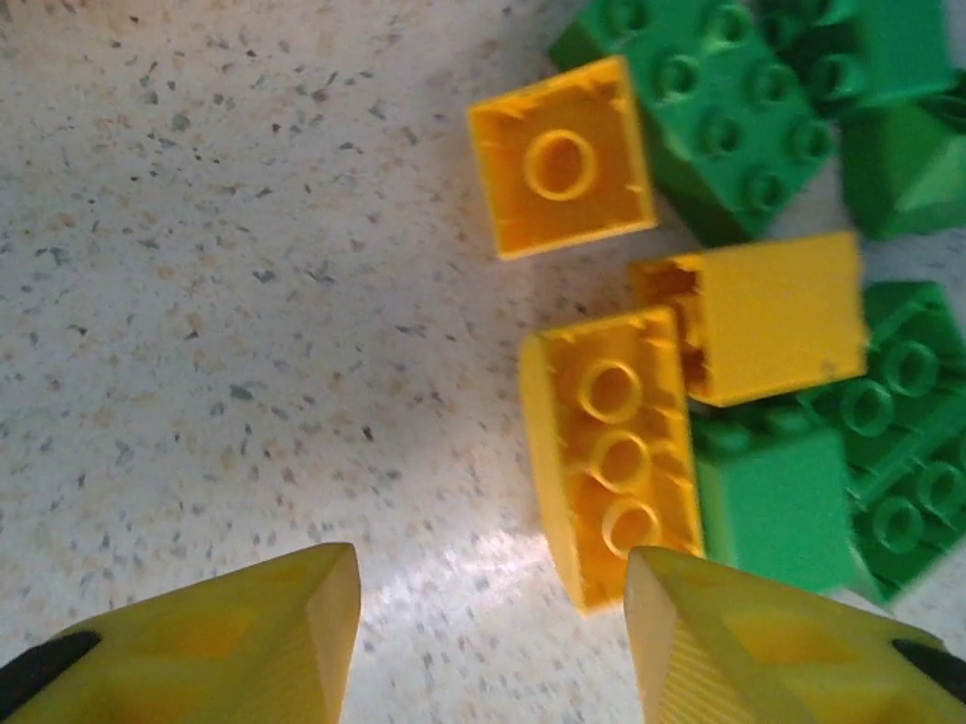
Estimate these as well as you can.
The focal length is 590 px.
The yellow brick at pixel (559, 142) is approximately 3.2 cm in width.
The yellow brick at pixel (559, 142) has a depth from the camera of 11.7 cm.
